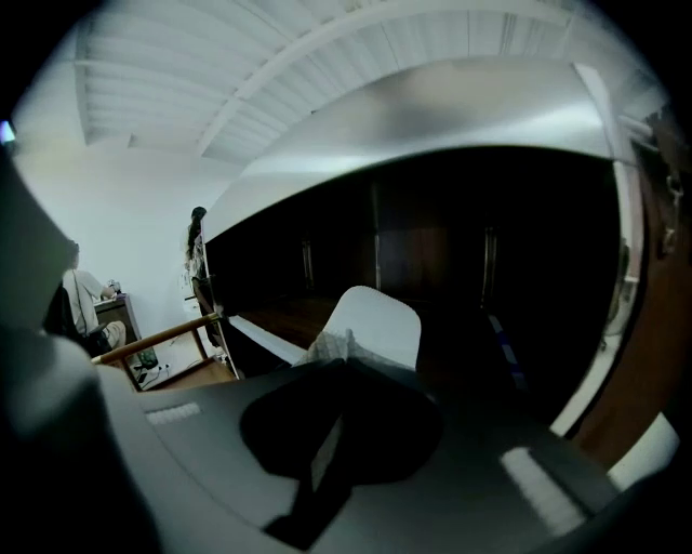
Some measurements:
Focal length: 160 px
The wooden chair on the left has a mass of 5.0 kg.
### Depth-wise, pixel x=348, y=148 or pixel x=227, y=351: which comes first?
Pixel x=348, y=148

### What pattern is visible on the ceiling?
The ceiling has a pattern of parallel ridges or lines.

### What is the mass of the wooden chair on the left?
The mass of the wooden chair is 5.0 kg.

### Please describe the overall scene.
A wide-angle view shows a dark gripper in front of a large piece of furniture with a pale top and a dark, open interior. A pale object with rounded corners lies just beyond the gripper. On the left, people and wooden furniture can be seen against a white wall.

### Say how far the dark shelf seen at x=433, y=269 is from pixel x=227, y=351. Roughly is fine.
74cm

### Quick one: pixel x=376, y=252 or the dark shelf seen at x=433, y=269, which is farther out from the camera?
Pixel x=376, y=252

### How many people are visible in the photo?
Two people

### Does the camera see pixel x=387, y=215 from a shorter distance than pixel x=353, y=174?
No

